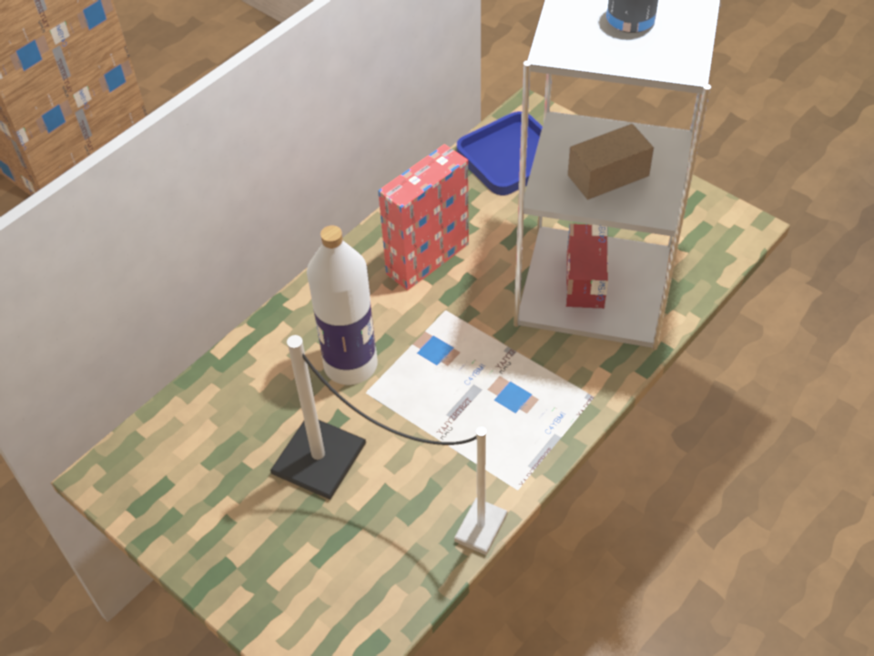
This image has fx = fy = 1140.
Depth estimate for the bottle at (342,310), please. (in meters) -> approx. 1.69m
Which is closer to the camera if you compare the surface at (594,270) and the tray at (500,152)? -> the surface at (594,270)
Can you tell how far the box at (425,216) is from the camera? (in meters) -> approx. 1.86m
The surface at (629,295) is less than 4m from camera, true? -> yes
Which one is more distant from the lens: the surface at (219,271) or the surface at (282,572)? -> the surface at (219,271)
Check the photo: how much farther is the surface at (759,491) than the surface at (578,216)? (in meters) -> approx. 0.79m
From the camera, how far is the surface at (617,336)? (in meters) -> approx. 1.87m
